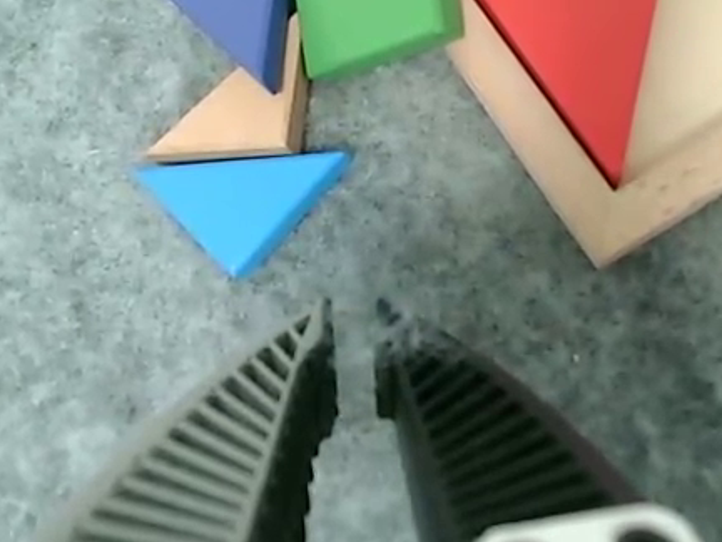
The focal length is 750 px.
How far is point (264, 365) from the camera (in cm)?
11.3
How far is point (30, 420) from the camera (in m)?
0.170
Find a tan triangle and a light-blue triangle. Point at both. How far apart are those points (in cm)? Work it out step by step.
Tan triangle: at (241, 121), depth ≈ 16.4 cm
Light-blue triangle: at (238, 208), depth ≈ 15.9 cm
Gap in the image plane ≈ 1.9 cm
Depth gap = 16.4 − 15.9 = 0.5 cm
Distance = √(gap in the image plane² + depth gap²) = √(1.9² + 0.5²) = 2.0 cm
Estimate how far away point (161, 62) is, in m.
0.184
